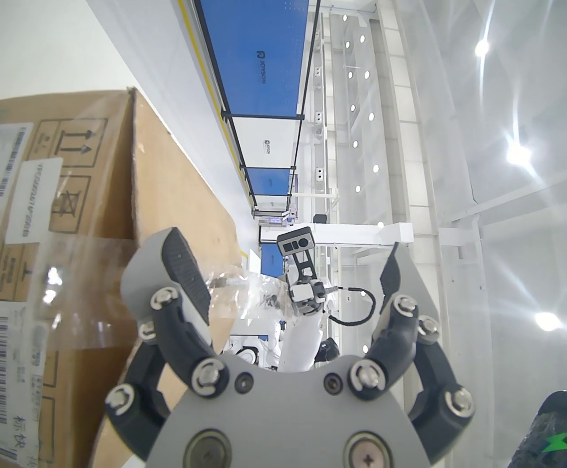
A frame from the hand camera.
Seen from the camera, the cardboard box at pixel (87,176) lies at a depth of 11.1 cm.
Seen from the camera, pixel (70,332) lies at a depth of 9.6 cm.
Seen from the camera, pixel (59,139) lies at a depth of 11.5 cm.
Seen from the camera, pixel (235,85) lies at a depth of 245.3 cm.
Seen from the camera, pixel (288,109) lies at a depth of 281.6 cm.
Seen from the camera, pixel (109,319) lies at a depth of 11.0 cm.
